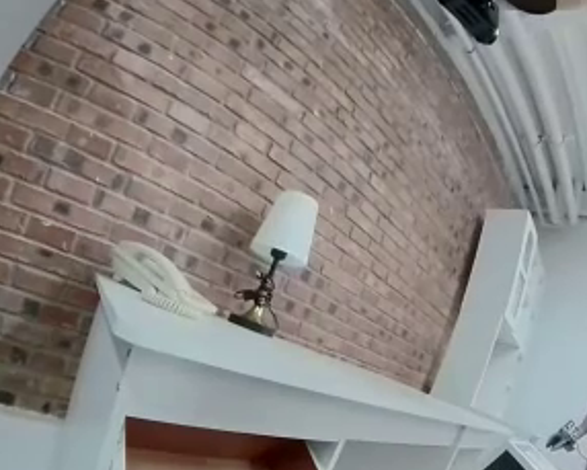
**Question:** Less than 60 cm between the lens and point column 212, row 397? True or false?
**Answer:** True.

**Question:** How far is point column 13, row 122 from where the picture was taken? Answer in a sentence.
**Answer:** From the viewpoint of this photo, point column 13, row 122 is 54.7 cm away.

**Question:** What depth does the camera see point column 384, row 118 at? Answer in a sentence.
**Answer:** Relative to the camera, point column 384, row 118 sits at a depth of 130.6 cm.

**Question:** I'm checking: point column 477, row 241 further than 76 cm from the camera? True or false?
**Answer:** True.

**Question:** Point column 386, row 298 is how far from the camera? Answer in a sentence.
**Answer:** The distance from the camera to point column 386, row 298 is 131.7 cm.

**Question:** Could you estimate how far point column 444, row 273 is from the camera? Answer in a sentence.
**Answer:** The range from the camera to point column 444, row 273 is 164.0 cm.

